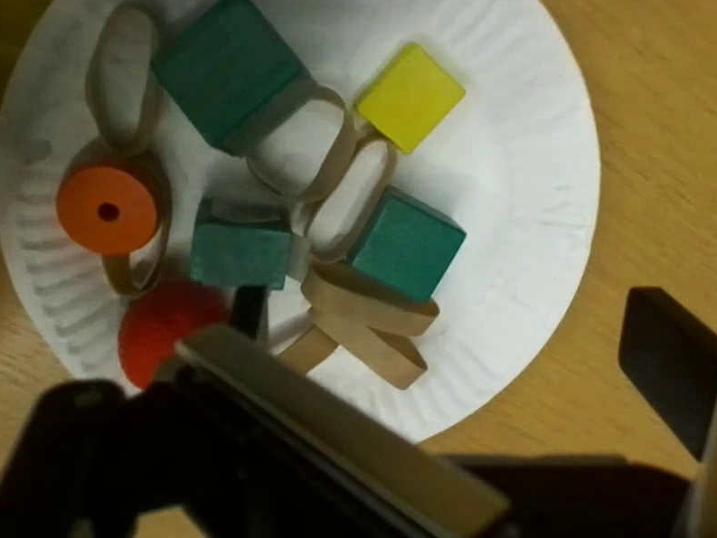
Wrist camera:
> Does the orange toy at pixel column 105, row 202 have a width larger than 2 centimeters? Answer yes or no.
yes
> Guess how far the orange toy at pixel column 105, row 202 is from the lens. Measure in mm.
The orange toy at pixel column 105, row 202 sits about 232 millimeters away.
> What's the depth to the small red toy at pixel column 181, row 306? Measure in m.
That's 0.236 meters.
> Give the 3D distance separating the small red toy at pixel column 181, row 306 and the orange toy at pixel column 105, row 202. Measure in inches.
About 1.8 inches apart.
